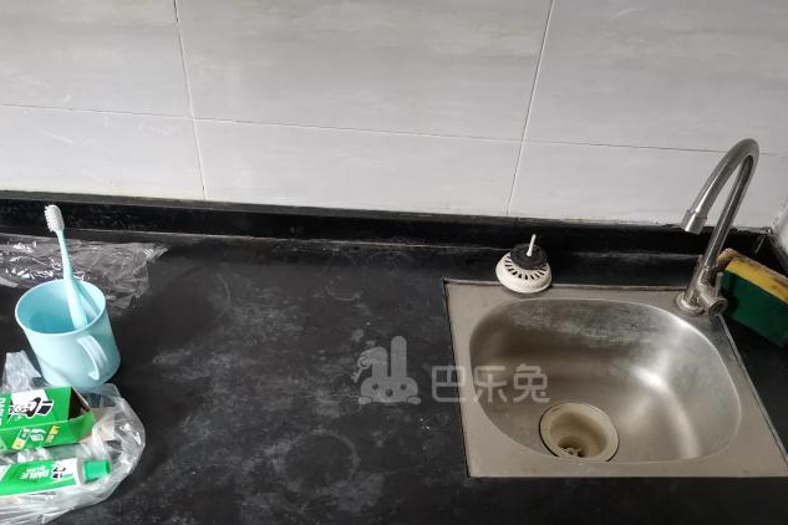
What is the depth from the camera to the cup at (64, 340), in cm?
78.4
